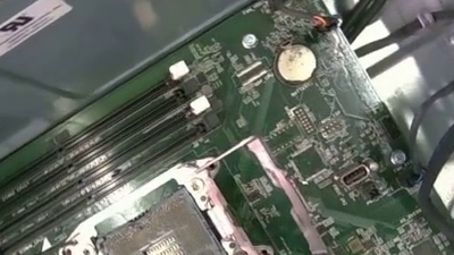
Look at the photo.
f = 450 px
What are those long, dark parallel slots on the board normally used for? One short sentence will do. They normally hold a computer's memory modules.
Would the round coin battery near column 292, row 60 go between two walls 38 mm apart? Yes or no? Yes.
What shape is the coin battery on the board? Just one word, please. Round
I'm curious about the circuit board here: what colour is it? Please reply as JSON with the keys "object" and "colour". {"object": "circuit board", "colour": "green"}
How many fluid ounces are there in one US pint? 16 fluid ounces
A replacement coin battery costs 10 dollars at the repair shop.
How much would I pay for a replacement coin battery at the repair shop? 10 dollars
